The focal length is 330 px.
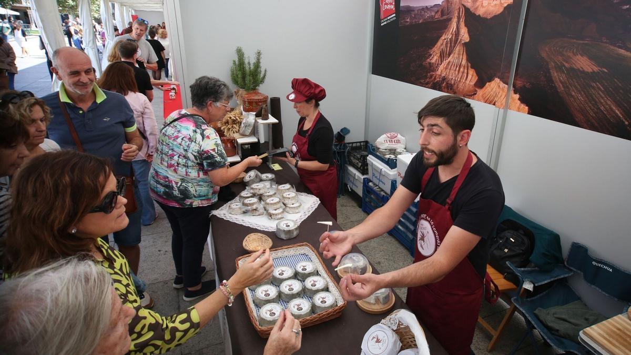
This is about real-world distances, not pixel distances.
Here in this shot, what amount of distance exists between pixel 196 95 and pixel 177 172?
1.87 ft

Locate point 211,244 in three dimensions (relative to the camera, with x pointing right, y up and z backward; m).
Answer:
(-0.91, -0.59, -2.93)

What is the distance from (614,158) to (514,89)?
939mm

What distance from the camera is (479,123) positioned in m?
3.34

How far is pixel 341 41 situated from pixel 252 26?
1334 mm

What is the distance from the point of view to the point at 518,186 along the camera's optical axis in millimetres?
2996

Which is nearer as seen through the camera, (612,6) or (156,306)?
(612,6)

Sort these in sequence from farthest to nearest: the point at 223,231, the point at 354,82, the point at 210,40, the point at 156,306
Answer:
the point at 354,82 > the point at 210,40 > the point at 156,306 > the point at 223,231

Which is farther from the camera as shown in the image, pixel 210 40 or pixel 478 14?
pixel 210 40

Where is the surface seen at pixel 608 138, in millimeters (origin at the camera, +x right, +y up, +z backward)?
(2027, 269, -2303)

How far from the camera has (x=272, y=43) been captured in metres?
4.59

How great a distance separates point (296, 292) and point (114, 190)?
3.21 ft

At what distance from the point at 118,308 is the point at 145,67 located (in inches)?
249

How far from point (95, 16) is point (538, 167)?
30.3 metres

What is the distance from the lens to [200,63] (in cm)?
430

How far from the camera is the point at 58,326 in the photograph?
81 cm

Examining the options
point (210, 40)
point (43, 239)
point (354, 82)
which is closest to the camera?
point (43, 239)

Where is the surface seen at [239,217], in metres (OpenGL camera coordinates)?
(-0.60, -0.32, -2.62)

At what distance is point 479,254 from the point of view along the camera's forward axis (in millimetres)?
1718

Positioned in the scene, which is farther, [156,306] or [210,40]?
[210,40]

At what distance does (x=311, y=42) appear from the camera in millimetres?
4785

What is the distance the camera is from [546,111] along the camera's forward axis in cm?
266

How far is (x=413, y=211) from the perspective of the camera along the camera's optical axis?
374 centimetres
